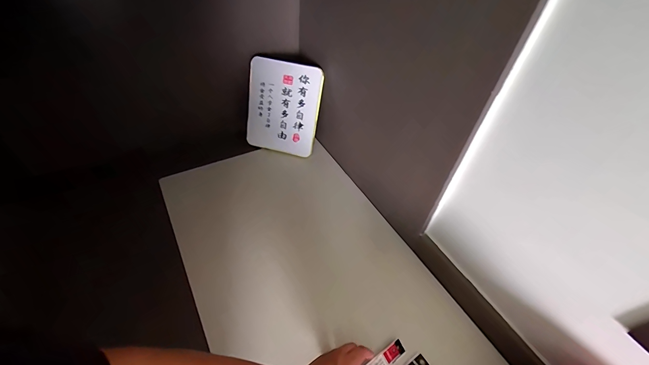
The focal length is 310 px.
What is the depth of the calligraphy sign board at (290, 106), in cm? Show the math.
Opposite edges: (288, 61), (274, 150)
Physical size ≈ 24.5 cm
Apparent size = √((288 - 274)² + (150 - 61)²) = 90 px
Distance = focal length · physical size / apparent size = 310 · 24.5 / 90 = 84.4 cm
